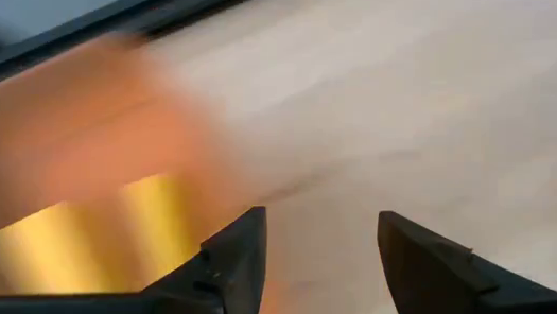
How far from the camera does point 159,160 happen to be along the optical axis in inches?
8.50

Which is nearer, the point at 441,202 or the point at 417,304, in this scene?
the point at 417,304

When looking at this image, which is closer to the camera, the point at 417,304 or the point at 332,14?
the point at 417,304

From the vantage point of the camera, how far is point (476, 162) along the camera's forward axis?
0.21 meters

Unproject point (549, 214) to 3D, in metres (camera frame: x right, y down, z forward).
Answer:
(0.172, 0.037, 0.206)

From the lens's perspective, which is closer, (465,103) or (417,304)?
(417,304)

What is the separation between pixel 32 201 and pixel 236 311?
0.21 meters

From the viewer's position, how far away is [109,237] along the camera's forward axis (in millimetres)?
208

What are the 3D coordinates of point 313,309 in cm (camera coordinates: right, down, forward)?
(2.2, 9.5, 20.8)

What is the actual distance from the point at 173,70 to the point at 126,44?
1.26 inches

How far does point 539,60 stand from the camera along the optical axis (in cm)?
21.1

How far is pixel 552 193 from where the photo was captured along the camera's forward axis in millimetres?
207

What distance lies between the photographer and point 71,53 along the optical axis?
0.723 feet

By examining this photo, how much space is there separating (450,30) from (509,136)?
77 mm

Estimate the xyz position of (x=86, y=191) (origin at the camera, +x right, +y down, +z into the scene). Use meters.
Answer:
(-0.118, 0.021, 0.216)

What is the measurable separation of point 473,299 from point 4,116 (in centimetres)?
26.6

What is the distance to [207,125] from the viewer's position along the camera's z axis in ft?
0.71

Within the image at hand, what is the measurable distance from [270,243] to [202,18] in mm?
146

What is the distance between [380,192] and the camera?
21.1 cm

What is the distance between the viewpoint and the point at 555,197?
0.21m

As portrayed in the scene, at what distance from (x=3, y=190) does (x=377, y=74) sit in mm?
242
